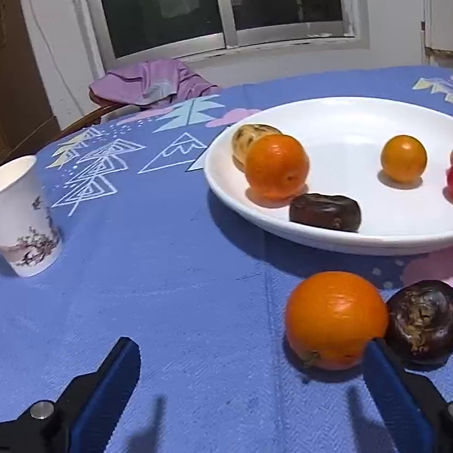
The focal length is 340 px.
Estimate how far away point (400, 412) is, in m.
0.078
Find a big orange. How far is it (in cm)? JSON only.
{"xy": [335, 319], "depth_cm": 12.3}
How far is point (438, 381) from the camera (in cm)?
13.3
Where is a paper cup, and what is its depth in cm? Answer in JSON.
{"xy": [15, 218], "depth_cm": 20.7}
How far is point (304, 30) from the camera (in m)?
1.220
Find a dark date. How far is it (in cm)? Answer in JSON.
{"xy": [325, 210], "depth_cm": 18.2}
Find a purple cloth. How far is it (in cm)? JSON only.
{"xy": [151, 82], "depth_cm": 94.7}
